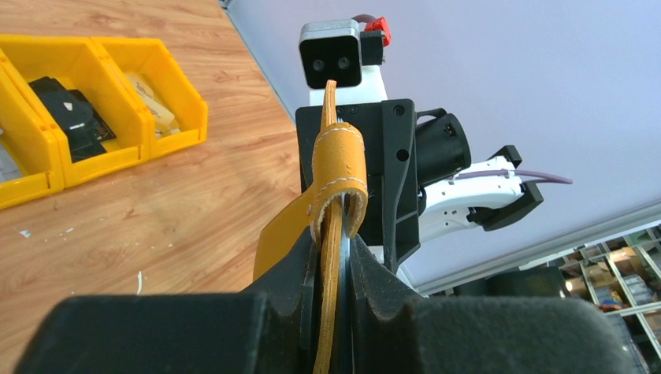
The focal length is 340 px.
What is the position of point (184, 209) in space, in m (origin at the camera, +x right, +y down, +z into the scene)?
(-0.237, 0.036, 0.557)

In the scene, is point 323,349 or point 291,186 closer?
point 323,349

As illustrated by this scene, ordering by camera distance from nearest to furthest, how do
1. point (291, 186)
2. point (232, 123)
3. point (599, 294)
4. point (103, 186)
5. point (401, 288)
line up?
point (401, 288)
point (103, 186)
point (232, 123)
point (291, 186)
point (599, 294)

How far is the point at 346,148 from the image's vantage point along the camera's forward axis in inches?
4.60

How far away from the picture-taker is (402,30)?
814 mm

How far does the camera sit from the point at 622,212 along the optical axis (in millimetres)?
721

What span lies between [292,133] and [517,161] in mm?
567

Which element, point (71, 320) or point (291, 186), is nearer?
point (71, 320)

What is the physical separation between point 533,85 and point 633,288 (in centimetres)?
531.2

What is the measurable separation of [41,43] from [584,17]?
0.909 metres

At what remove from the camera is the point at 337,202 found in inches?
4.47

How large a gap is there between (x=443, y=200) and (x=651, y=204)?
616 mm

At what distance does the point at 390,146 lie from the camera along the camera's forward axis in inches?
8.44

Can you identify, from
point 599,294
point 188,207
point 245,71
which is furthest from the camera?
point 599,294

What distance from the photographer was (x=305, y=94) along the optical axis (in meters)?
0.977

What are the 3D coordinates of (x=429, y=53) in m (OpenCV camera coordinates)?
(0.236, -0.316, 0.802)

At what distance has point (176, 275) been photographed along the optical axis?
1.630ft

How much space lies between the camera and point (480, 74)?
0.768m

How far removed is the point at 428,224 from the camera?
560mm

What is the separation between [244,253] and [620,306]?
5.476 m

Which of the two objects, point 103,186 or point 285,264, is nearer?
point 285,264

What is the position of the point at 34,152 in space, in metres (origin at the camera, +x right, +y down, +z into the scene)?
(-0.343, -0.040, 0.397)

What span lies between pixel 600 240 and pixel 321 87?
2.689 ft
